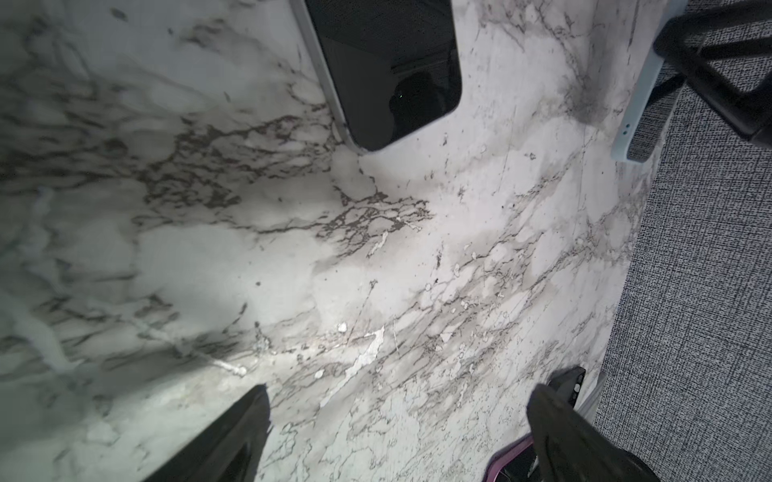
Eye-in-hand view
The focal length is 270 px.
fingertips to the phone @ (382, 45) (cm):
13
